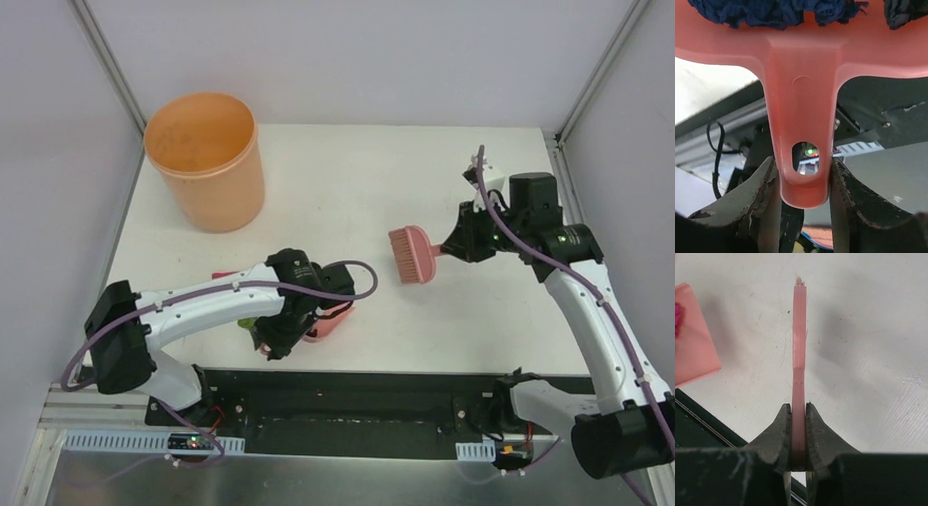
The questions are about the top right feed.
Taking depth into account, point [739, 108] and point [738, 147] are 8 centimeters apart.
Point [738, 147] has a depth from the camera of 39 centimeters.
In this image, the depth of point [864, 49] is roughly 9 centimeters.
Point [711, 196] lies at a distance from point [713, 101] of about 36 centimeters.
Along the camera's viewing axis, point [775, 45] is 9 centimeters out.
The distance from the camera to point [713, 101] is 32 centimeters.
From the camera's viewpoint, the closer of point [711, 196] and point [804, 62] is point [804, 62].
